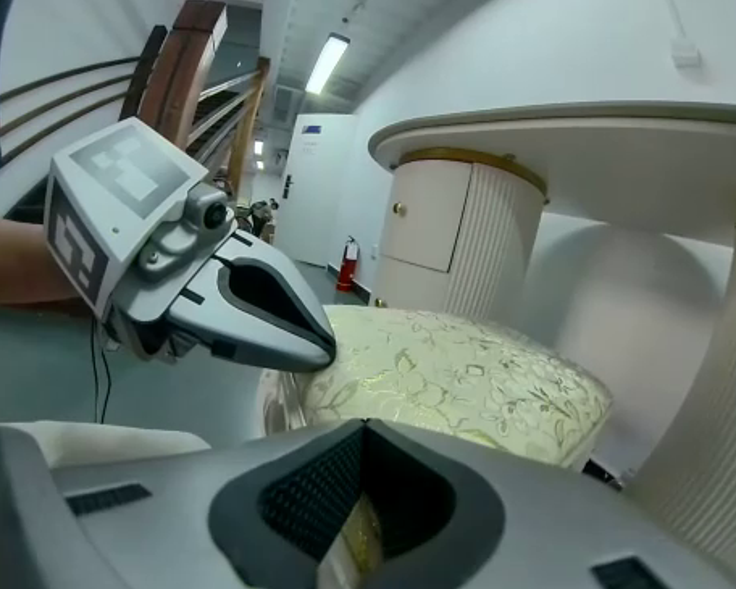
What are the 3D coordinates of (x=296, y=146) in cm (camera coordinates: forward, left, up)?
(305.0, 100.7, 208.4)

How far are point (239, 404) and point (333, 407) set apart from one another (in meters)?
0.92

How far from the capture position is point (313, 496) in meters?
0.07

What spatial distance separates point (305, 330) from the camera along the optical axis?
17.0 cm

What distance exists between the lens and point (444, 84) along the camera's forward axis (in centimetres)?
123.3

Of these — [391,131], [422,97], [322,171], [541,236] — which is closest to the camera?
[391,131]

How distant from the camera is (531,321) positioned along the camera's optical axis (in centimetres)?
76.5

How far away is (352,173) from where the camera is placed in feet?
8.63

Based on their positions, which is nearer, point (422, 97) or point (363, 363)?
point (363, 363)

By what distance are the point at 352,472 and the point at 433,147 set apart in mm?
564

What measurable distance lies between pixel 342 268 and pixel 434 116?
1.88 m

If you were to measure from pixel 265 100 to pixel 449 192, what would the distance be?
431.7 centimetres

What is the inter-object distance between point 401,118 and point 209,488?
7.340 ft

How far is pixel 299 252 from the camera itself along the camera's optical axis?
330.6cm

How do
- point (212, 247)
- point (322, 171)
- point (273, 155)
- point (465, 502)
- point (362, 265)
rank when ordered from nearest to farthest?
1. point (465, 502)
2. point (212, 247)
3. point (362, 265)
4. point (322, 171)
5. point (273, 155)

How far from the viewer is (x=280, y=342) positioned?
0.15m

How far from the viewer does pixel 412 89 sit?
1.59m

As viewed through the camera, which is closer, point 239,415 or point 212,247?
point 212,247

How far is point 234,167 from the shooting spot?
2342mm

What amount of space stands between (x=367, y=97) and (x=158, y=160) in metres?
3.31

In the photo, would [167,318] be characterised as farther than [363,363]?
No

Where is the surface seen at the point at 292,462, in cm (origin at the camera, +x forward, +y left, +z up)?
(6.8, 2.5, -5.5)

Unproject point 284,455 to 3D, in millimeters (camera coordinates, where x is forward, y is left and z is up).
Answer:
(71, 28, -55)
